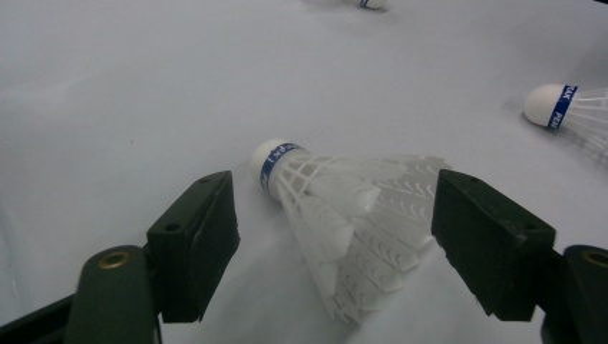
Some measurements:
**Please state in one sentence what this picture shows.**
The picture shows white shuttlecocks with blue bands lying on a pale surface, with one of them situated between two dark gripper fingers.

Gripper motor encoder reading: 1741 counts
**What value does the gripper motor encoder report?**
1741 counts

**What is the depth value of the spot at column 111, row 17? No need to be exact.**
248 mm

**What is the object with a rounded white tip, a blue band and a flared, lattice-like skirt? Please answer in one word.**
Shuttlecock

**Of the two, the spot at column 509, row 254 and the spot at column 558, row 168, which one is farther back?**
The spot at column 558, row 168

**distance camera the spot at column 201, row 144
No need to be exact.**
168 mm

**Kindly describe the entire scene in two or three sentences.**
A pale, plain surface fills most of the view, and several white shuttlecocks with blue bands rest upon it. One lies near the centre between the dark fingers of a gripper, while others are partly visible at the right and top edges of the image.

**I'd like the distance from the camera to the shuttlecock seen at column 337, row 221. No need to be exact.**
88 mm

